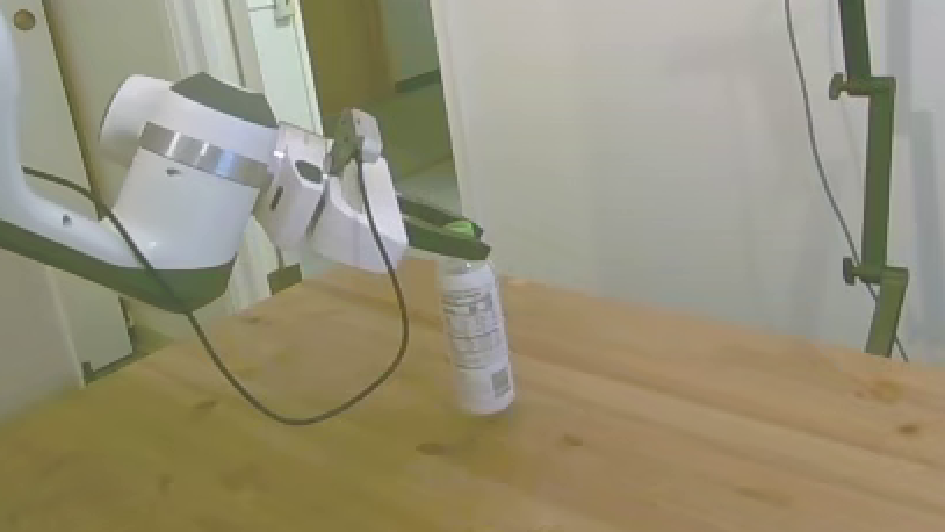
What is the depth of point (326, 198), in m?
0.750
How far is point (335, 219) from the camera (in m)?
0.743
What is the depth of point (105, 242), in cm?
62.3
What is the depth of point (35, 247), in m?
0.582
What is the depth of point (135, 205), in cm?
66.5
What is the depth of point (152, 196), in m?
0.662
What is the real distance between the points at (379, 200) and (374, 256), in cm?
7.6
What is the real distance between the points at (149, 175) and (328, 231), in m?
0.148
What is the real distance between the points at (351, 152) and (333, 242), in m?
0.172
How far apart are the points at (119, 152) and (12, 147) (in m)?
0.197
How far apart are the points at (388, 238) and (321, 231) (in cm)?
5.5
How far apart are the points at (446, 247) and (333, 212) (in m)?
0.142
